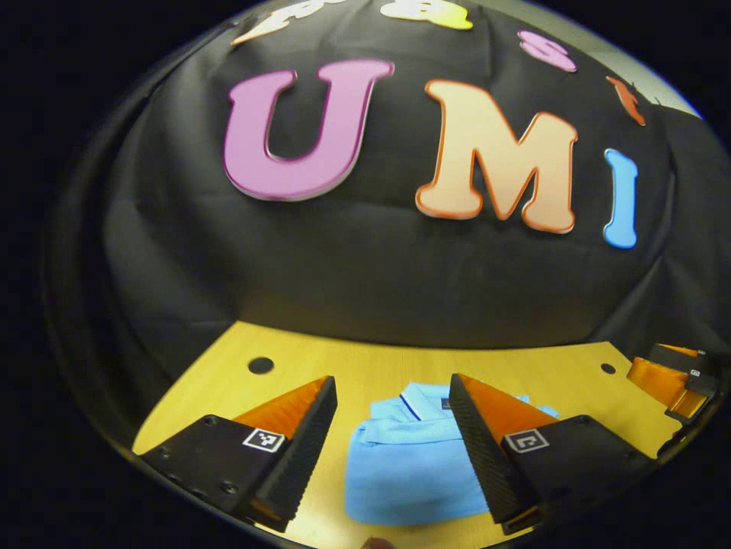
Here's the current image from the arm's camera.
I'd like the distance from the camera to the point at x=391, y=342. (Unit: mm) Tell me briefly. I'd estimate 498 millimeters.
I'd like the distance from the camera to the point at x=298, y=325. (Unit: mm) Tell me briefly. I'd estimate 497 millimeters.
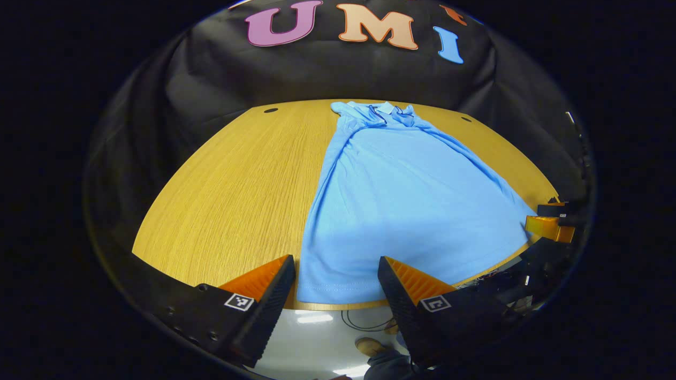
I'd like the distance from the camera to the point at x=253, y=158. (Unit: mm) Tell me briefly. I'd estimate 278 millimeters.
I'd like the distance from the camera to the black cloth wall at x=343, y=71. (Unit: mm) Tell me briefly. I'd estimate 523 millimeters.
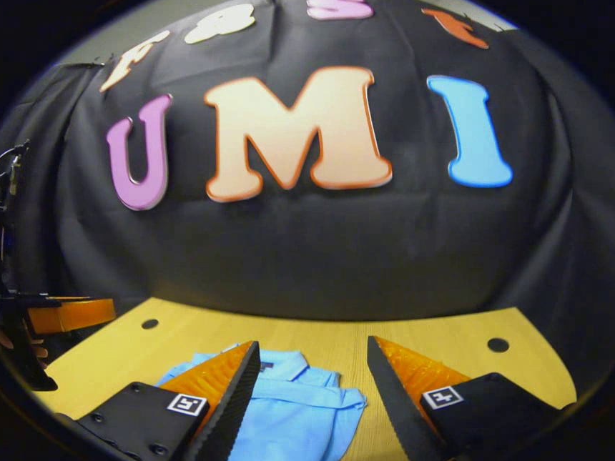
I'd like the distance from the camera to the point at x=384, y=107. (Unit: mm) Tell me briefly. I'd estimate 363 millimeters.
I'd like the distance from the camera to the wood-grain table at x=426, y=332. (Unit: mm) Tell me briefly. I'd estimate 387 millimeters.
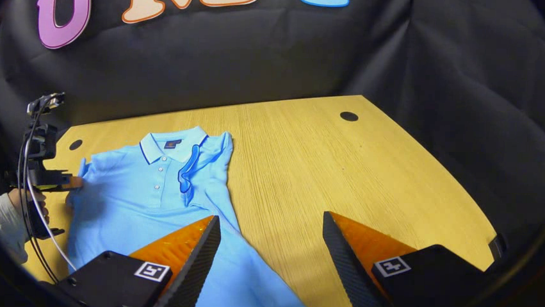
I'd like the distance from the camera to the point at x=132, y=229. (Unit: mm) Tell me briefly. I'd estimate 262 millimeters.
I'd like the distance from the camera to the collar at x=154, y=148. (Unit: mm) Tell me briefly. I'd estimate 425 millimeters.
